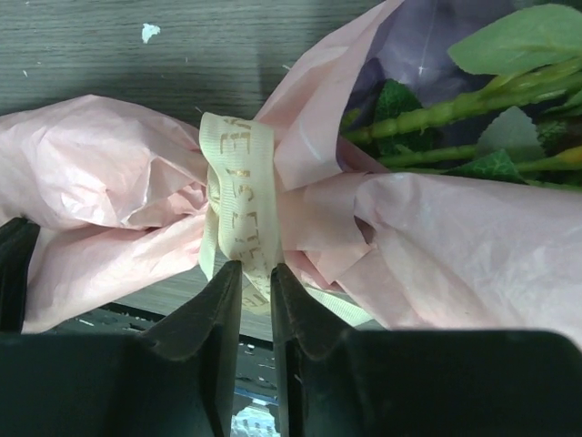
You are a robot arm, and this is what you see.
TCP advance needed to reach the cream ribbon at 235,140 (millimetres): 17
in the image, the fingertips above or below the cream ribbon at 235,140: below
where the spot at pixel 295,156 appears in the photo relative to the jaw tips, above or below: above
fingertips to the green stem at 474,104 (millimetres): 91
